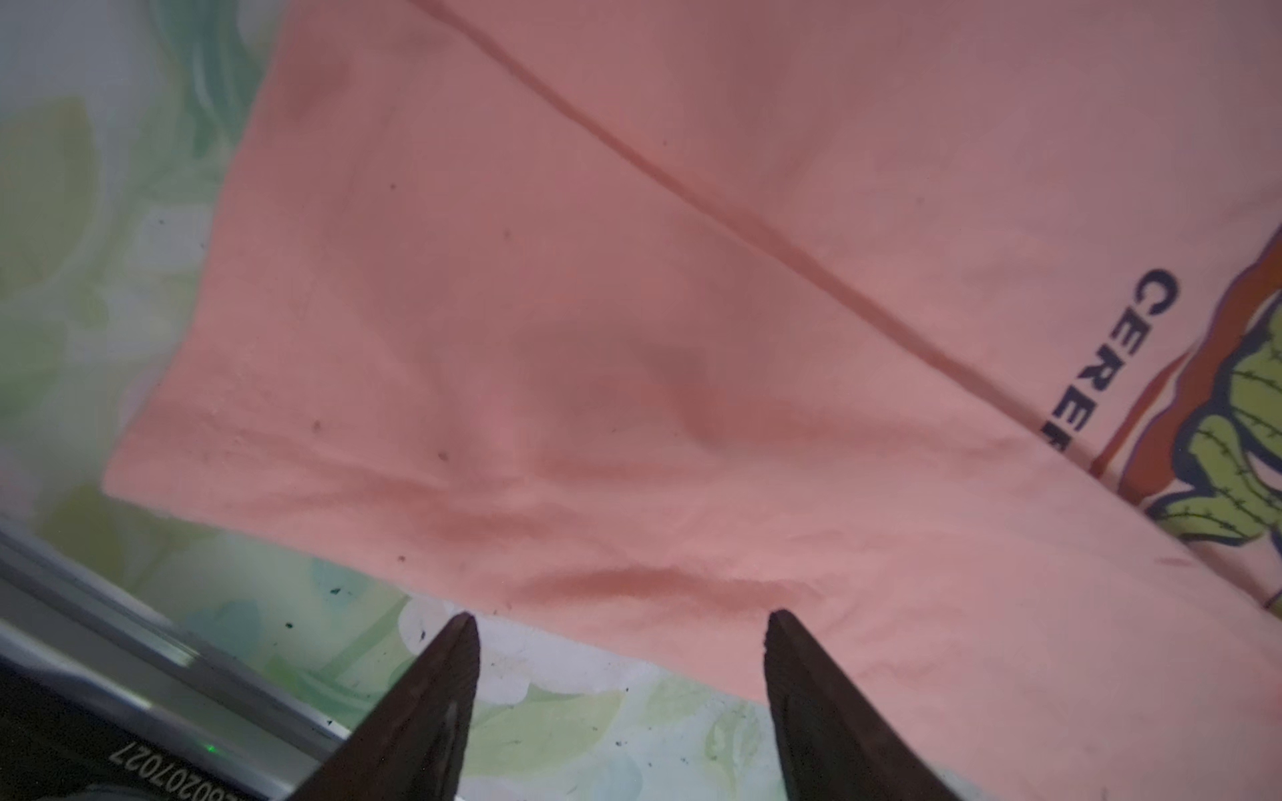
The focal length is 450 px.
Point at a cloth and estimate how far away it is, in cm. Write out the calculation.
Pixel: (701, 276)
Opposite edges: (148, 399), (1142, 399)
Size in pixels = 1142 − 148 = 994 px
True size ≈ 29.4 cm
Depth = focal length × true size ÷ size in pixels = 450 × 29.4 ÷ 994 = 13.3 cm
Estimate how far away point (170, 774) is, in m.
0.133
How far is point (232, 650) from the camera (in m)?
0.133
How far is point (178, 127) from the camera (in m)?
0.101
